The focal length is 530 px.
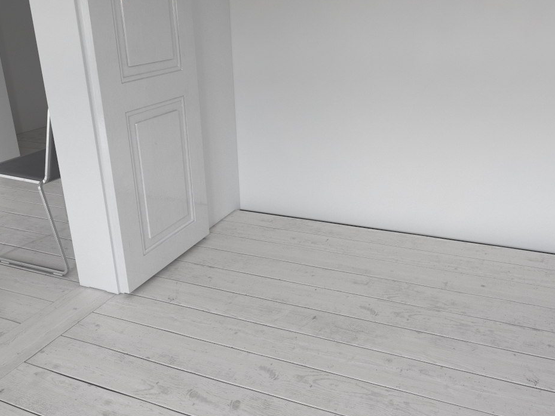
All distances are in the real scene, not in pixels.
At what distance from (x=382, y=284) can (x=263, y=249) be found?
648 mm

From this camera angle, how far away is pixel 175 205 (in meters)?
2.48

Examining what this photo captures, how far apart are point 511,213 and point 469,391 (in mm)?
1220

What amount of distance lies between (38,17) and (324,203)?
1.71 metres

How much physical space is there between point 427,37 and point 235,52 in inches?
40.6

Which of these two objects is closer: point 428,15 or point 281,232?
point 428,15

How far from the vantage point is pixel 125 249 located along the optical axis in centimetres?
218

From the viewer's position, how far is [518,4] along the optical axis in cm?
230

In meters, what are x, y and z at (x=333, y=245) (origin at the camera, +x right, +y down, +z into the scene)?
(0.28, 0.19, 2.69)

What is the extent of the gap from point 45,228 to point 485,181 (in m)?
2.38

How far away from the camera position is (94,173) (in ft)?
6.89

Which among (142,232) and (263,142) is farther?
(263,142)

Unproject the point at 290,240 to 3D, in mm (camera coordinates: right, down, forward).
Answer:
(65, 170, 2752)

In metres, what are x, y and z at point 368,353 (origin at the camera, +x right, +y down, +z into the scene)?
(0.32, 0.51, 1.86)

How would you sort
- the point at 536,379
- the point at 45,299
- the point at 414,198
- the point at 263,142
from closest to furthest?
the point at 536,379
the point at 45,299
the point at 414,198
the point at 263,142

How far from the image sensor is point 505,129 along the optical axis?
98.0 inches

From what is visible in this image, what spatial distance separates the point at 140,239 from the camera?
7.41 ft

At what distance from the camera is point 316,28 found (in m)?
2.68

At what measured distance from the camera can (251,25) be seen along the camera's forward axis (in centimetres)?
282

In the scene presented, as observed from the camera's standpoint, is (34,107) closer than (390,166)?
No

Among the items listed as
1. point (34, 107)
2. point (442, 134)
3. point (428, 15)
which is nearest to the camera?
point (428, 15)

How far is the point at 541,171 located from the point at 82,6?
2.09 m

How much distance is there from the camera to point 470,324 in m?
2.01
